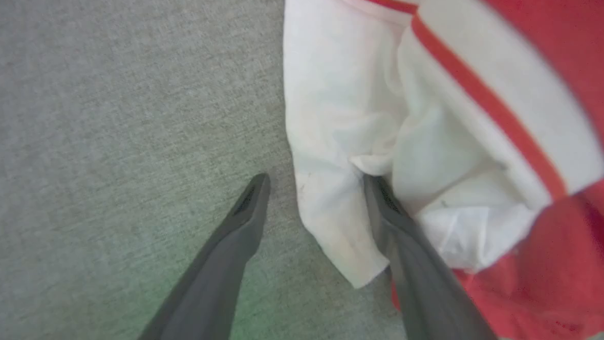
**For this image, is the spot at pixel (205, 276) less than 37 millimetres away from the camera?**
No

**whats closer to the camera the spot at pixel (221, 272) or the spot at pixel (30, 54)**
spot at pixel (221, 272)

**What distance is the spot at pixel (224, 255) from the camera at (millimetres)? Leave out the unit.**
69

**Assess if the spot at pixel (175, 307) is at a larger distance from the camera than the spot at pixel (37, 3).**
No

